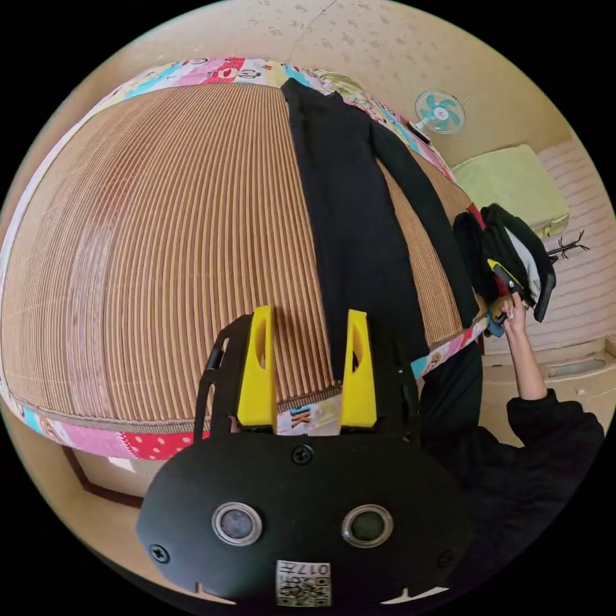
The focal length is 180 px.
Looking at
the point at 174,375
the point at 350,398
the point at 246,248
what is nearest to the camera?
the point at 350,398

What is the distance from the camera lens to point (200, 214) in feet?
0.51

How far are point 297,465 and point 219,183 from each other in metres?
0.26

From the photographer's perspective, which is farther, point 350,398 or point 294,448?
point 350,398

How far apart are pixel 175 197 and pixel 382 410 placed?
10.45 inches

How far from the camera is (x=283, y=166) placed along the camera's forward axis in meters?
0.21

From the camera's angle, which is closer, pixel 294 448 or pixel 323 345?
pixel 294 448

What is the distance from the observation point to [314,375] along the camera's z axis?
6.84 inches

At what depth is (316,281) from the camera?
0.20 meters

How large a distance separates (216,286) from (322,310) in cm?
10.8

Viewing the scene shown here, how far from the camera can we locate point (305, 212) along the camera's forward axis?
20.8 cm

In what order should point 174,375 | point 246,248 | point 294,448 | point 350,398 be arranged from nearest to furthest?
1. point 294,448
2. point 350,398
3. point 174,375
4. point 246,248

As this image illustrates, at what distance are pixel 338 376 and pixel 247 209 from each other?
0.21m

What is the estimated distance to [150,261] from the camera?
13.0 centimetres

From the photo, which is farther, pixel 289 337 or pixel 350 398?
pixel 289 337

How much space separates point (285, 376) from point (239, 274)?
0.344 ft

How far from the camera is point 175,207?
14.6cm

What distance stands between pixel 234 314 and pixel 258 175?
18.8cm

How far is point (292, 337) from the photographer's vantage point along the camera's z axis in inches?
6.77

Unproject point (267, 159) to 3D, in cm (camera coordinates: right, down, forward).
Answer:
(-6.3, -23.1, 20.6)

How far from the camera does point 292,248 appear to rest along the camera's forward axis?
0.19 metres

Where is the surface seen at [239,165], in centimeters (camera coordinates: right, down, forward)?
(-9.7, -20.3, 18.5)

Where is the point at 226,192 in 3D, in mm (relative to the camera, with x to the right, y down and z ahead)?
(-99, -144, 171)
